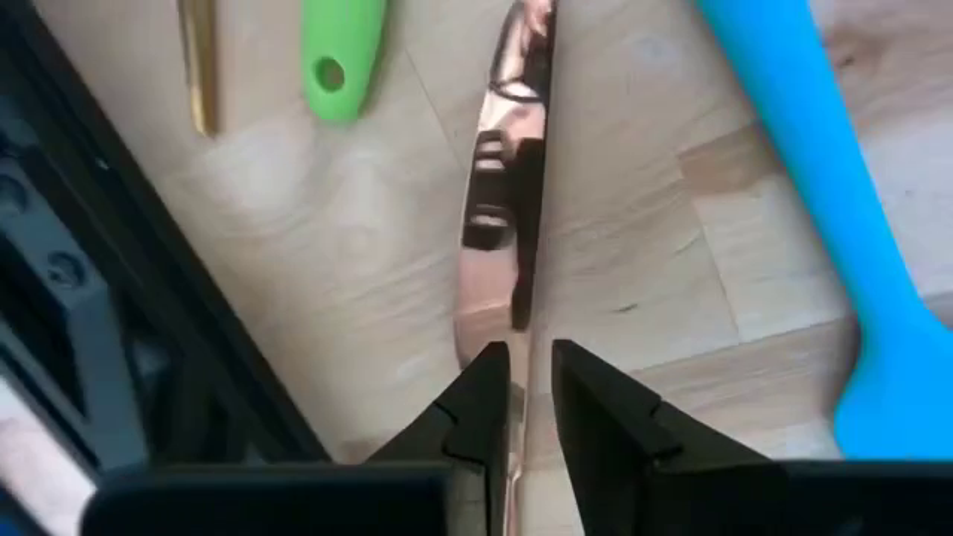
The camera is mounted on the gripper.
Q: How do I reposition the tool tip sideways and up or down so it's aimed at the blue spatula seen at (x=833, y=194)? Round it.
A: right by 0.06 m and up by 0.04 m
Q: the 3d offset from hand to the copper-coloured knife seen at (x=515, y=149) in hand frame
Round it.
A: left by 0.00 m, up by 0.04 m and forward by 0.01 m
